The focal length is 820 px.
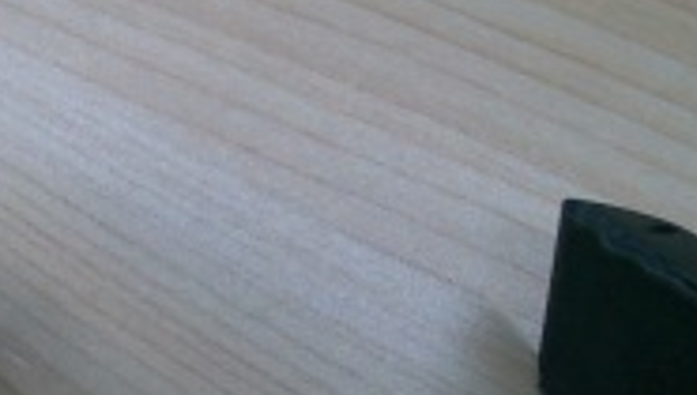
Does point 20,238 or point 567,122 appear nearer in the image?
point 20,238

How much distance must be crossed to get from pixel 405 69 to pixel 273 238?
0.036 metres

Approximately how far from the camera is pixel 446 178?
4.78 inches

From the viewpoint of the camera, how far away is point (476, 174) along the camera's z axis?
123 mm

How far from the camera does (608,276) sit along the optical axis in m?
0.083

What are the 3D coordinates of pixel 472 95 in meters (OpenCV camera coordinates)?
(0.018, -0.015, 0.130)

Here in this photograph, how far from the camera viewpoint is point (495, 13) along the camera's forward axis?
0.139m

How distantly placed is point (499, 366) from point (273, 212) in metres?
0.035

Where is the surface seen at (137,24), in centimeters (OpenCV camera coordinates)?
(-3.3, -2.7, 12.6)

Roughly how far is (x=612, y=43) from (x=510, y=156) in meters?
0.029

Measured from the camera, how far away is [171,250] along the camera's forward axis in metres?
0.108

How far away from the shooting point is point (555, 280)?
0.090 metres

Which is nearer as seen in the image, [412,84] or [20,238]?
[20,238]

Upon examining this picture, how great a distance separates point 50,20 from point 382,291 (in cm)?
6.6

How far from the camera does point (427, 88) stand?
129 millimetres

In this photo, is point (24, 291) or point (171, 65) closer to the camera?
point (24, 291)

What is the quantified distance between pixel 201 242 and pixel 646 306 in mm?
55

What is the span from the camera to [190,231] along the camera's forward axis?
0.110 meters

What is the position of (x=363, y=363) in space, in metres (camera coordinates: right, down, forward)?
(0.001, 0.021, 0.106)

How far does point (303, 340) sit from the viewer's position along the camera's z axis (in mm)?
106

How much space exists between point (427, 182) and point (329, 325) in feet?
0.087
